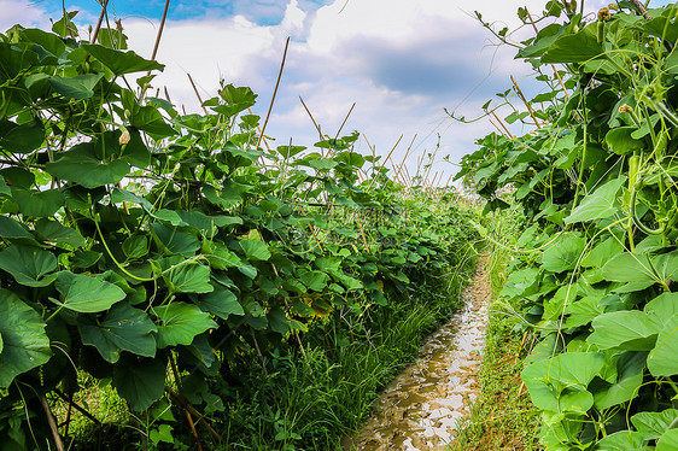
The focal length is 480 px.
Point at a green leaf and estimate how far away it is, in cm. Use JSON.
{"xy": [87, 168], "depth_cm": 131.7}
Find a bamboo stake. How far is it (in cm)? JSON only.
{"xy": [274, 92], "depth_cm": 228.8}
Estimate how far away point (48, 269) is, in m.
1.20
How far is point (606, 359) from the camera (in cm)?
116.9
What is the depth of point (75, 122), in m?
1.40
